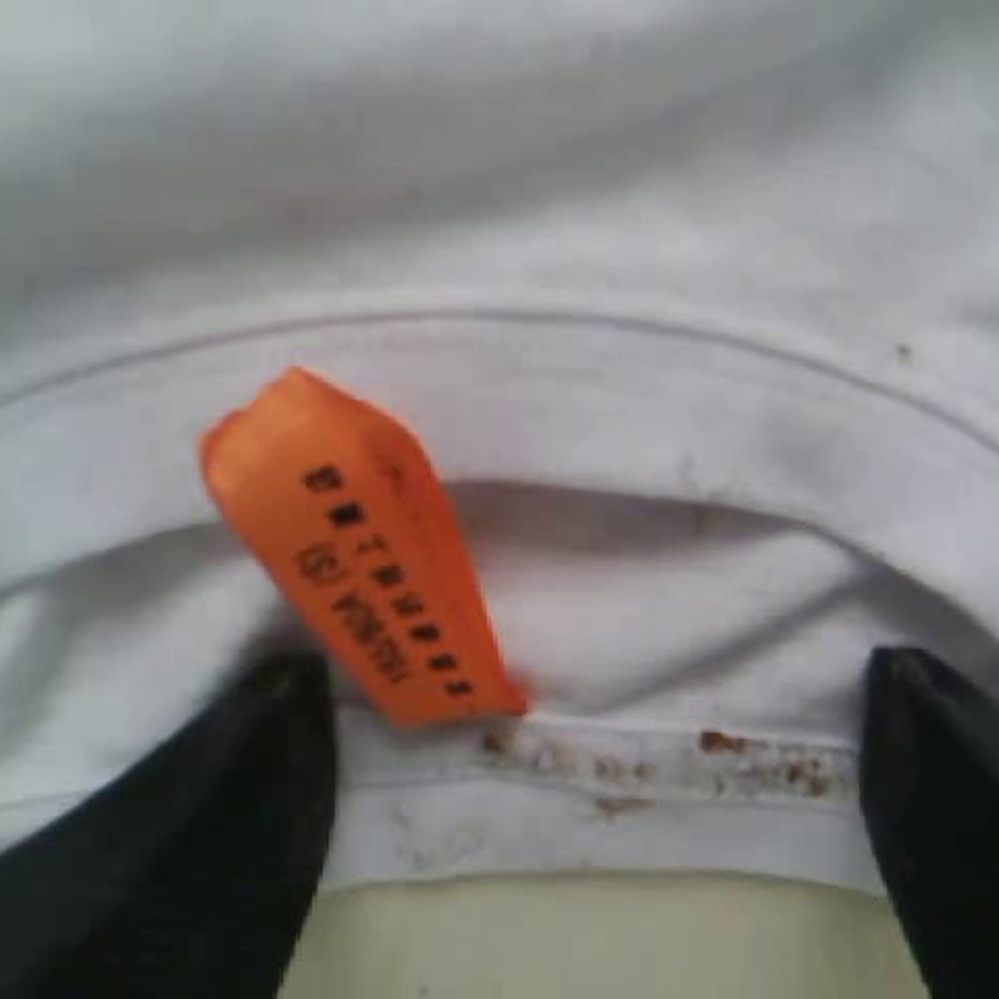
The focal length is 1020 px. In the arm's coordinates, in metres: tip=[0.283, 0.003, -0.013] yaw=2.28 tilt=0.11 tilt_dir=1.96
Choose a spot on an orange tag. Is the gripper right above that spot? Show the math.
Orange tag: at (363, 554)
Going straight down, the gripper lands at: (599, 726)
Offset right in the image ≈ -0.024 m
Offset up in the image ≈ 0.030 m
Image right, in the arm's axes = (cos(yaw), sin(yaw)) = (cos(2.28), sin(2.28)) = (-0.651, 0.759)
Image up, in the arm's axes = (-sin(yaw), cos(yaw)) = (-0.759, -0.651)
Move = offset right * image right + offset up * image up = -0.024 * (-0.651, 0.759) + 0.030 * (-0.759, -0.651) = (-0.007, -0.038) m
Target = tip + move = (0.283, 0.003) + (-0.007, -0.038) = (0.276, -0.035) m
Distance to move = sqrt((-0.007)^2 + (-0.038)^2) = 0.039 m
Lined up (within 0.02 m)? 0.039 >= 0.02, so no
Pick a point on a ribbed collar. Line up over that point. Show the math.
Ribbed collar: at (756, 417)
Going straight down, the gripper lands at: (599, 726)
Offset right in the image ≈ 0.015 m
Offset up in the image ≈ 0.040 m
Image right, in the arm's axes = (cos(yaw), sin(yaw)) = (cos(2.28), sin(2.28)) = (-0.651, 0.759)
Image up, in the arm's axes = (-sin(yaw), cos(yaw)) = (-0.759, -0.651)
Move = offset right * image right + offset up * image up = 0.015 * (-0.651, 0.759) + 0.040 * (-0.759, -0.651) = (-0.040, -0.015) m
Target = tip + move = (0.283, 0.003) + (-0.040, -0.015) = (0.243, -0.012) m
Distance to move = sqrt((-0.040)^2 + (-0.015)^2) = 0.043 m
Lined up before the move (within 0.02 m)? 0.043 >= 0.02, so no
